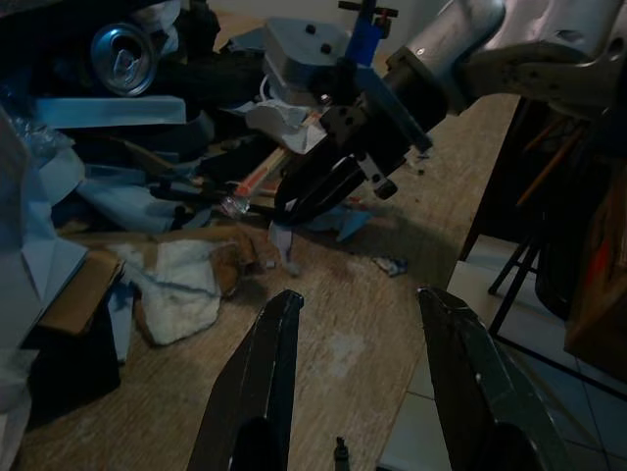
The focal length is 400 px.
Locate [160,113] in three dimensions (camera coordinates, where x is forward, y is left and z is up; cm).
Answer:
(31.7, 12.5, 9.6)

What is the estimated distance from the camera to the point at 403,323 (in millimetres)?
255

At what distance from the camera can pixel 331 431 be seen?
0.197 m

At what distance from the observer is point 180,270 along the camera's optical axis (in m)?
0.245

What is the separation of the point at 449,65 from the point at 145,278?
0.225 m

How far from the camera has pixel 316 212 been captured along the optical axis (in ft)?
0.983

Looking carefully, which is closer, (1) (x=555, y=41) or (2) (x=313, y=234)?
(1) (x=555, y=41)

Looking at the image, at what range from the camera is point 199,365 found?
214 millimetres

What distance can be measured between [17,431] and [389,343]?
180 mm

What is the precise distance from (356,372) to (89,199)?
209 mm

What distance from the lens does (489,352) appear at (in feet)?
0.253

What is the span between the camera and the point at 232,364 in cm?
7.8

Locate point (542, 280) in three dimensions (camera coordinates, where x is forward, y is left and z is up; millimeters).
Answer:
(871, -486, -99)

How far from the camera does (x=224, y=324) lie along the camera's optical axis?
0.778 ft

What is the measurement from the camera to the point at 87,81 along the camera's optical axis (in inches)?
11.43

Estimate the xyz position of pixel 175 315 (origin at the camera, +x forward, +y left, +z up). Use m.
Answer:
(0.232, 0.082, -0.047)

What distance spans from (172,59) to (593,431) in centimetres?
118.9

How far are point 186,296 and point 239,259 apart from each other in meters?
0.038

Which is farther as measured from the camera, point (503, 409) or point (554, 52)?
point (554, 52)

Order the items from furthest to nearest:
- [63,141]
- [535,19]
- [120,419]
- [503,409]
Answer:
[63,141]
[535,19]
[120,419]
[503,409]

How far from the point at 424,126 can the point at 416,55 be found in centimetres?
4.5

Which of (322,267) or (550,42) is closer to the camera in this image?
(550,42)

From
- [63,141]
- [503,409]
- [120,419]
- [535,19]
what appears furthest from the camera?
[63,141]
